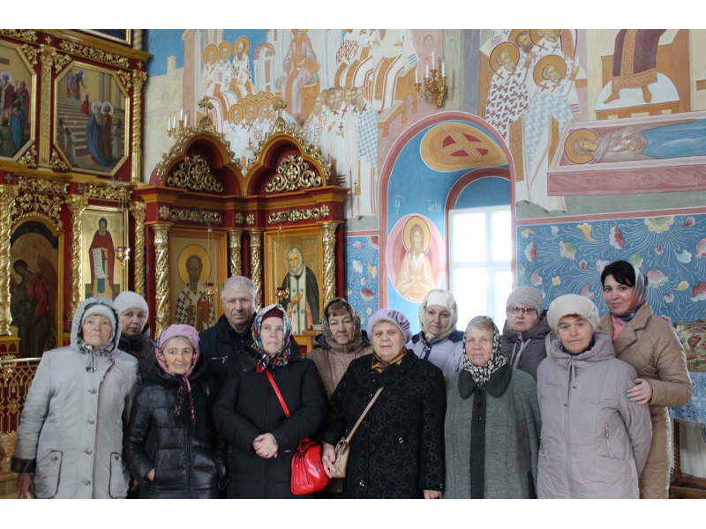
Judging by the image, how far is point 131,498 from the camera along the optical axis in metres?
3.79

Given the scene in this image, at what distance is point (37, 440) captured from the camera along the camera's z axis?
3.69 meters

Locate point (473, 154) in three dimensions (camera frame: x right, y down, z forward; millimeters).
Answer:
(1459, -1331, 8844)

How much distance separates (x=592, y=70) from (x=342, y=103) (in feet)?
9.91

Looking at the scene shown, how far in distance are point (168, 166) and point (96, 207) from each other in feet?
6.02

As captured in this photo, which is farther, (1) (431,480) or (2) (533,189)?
(2) (533,189)

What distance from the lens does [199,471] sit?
360cm

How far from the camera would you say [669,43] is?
6.65 m

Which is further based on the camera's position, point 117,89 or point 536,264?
point 117,89

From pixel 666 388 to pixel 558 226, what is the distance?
3.95 meters

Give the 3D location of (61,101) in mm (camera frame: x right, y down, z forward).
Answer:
(-3874, -2163, 9695)

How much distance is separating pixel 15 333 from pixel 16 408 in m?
2.38

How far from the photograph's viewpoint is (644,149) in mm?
6727

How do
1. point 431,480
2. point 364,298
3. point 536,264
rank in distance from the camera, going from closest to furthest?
point 431,480, point 536,264, point 364,298

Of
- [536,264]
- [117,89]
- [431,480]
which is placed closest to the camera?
[431,480]

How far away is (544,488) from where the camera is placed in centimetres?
344

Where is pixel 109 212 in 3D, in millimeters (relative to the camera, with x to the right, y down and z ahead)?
(-3250, -702, 9758)

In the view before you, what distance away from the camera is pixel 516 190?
751 centimetres

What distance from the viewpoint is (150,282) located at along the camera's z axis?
866 centimetres

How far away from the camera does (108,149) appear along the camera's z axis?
403 inches

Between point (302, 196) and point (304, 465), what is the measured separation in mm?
5547

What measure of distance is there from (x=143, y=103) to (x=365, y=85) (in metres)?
3.86
